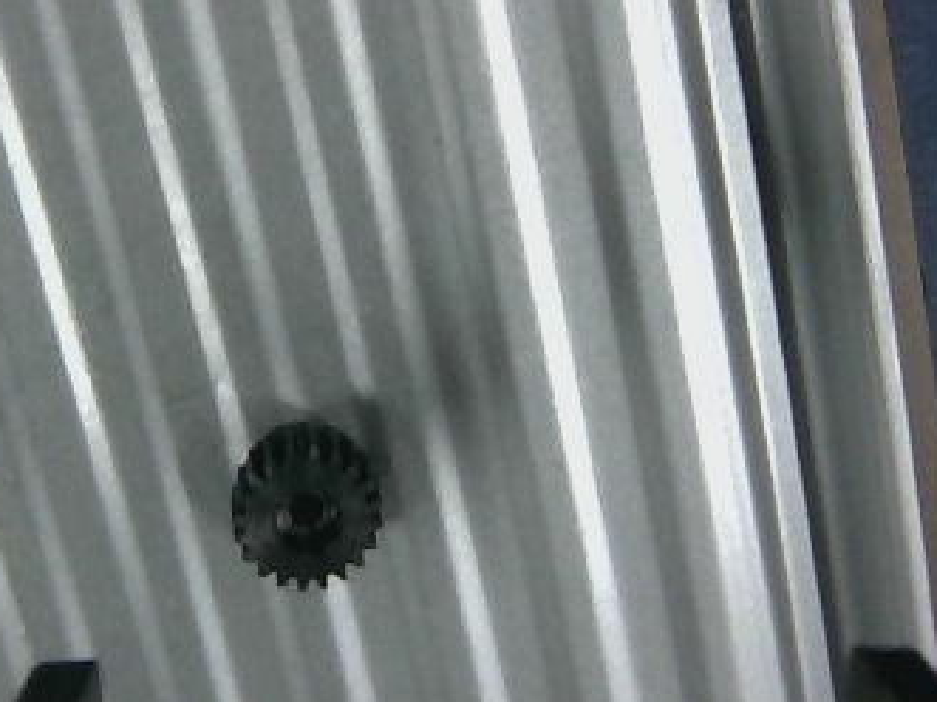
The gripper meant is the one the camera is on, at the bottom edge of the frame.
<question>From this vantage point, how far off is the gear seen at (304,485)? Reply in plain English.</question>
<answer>The picture puts the gear seen at (304,485) at a depth of 7.4 in.</answer>
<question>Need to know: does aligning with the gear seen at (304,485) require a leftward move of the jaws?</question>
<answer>yes</answer>
